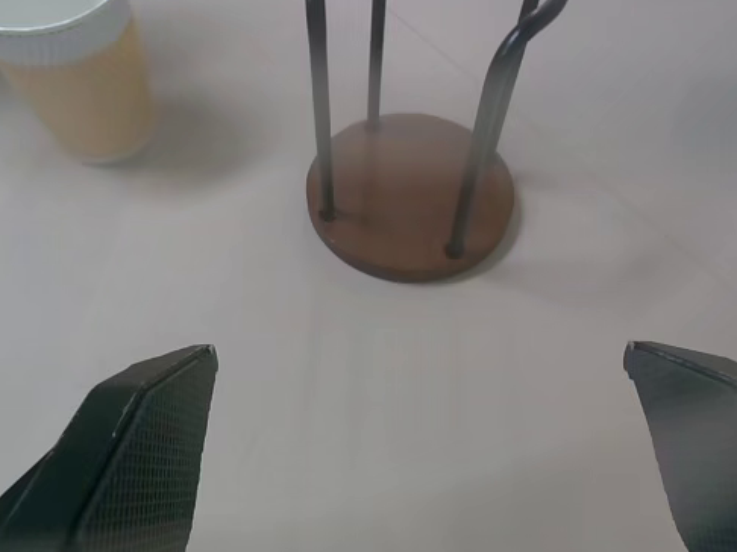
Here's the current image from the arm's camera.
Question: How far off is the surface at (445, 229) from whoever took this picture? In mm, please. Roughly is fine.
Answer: 293 mm

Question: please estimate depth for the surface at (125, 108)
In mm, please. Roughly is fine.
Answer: 296 mm

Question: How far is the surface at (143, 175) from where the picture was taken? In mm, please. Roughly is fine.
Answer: 316 mm

